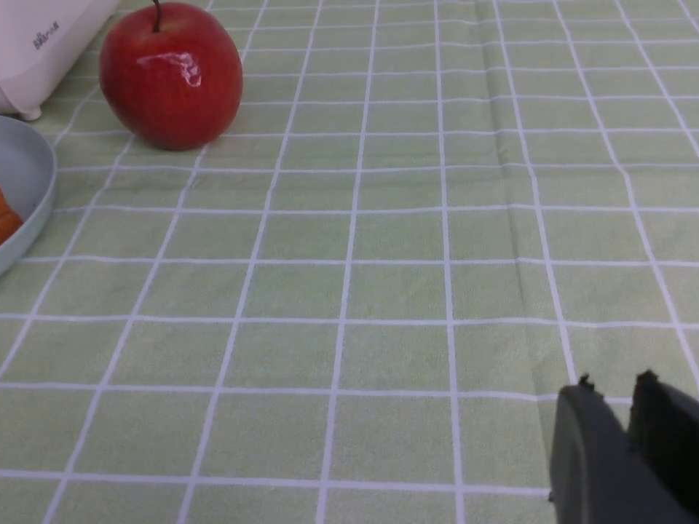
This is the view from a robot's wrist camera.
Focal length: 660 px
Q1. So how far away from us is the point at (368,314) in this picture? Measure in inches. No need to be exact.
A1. About 12 inches.

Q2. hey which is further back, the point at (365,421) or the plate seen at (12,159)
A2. The plate seen at (12,159) is more distant.

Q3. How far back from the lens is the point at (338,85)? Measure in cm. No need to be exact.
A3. Its depth is about 46 centimetres.

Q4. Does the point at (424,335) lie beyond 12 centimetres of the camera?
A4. Yes.

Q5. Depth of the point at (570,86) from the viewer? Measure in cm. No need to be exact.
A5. The point at (570,86) sits about 44 centimetres away.

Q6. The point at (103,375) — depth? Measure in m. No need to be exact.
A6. The depth is 0.28 metres.

